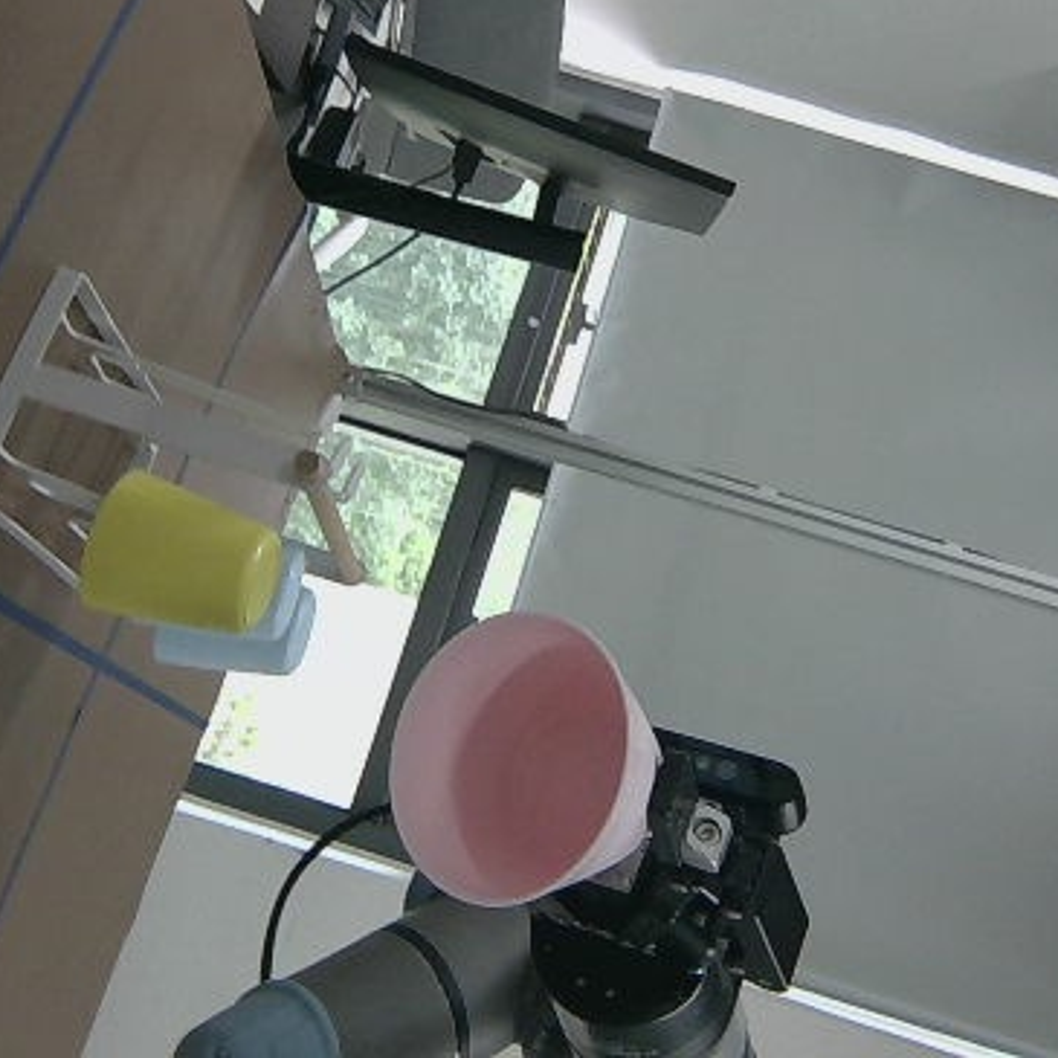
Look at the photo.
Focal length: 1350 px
the yellow cup near 172,557 width, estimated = 0.066 m
approx. length of the yellow cup near 172,557 = 0.095 m
the pink cup near 529,752 / the yellow cup near 172,557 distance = 0.234 m
